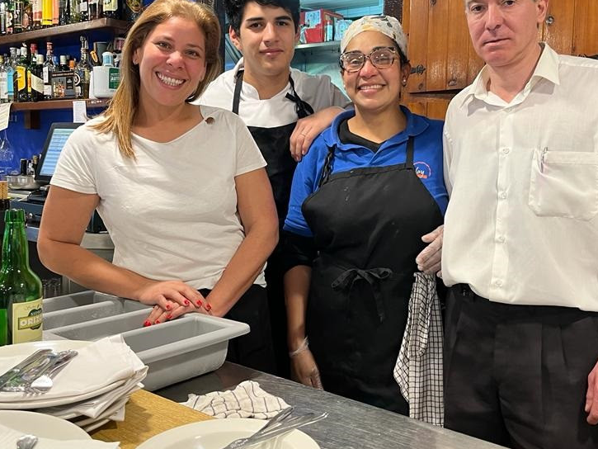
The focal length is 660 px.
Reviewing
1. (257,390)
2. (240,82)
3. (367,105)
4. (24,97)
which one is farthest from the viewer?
(24,97)

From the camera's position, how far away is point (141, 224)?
1.67 m

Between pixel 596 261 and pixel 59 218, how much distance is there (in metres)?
1.32

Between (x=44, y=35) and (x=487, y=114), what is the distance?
370 centimetres

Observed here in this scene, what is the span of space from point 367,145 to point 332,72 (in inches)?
143

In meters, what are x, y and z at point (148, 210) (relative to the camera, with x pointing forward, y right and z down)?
(1.67, -0.37, -0.04)

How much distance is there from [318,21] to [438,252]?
3.86 m

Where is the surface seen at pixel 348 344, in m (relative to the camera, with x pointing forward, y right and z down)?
(1.96, 0.15, 0.35)

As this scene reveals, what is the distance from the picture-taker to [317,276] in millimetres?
2030

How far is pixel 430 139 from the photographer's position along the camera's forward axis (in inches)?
77.8

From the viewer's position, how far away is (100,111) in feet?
15.1

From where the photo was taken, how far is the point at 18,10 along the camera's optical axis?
16.0 feet

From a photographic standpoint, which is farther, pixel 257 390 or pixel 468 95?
pixel 468 95

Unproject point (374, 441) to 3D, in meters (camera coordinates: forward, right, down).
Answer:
(1.12, 0.13, 0.37)

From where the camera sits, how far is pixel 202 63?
1776 mm

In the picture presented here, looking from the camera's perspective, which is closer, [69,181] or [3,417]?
[3,417]

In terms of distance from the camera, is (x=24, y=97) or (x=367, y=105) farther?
(x=24, y=97)

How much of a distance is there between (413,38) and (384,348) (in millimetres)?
1483

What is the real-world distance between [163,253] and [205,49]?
57 centimetres

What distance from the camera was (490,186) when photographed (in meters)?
1.65

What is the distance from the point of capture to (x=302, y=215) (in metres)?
2.08

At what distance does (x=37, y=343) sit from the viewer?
1191 millimetres

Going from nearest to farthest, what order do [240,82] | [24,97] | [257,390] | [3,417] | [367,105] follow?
[3,417], [257,390], [367,105], [240,82], [24,97]
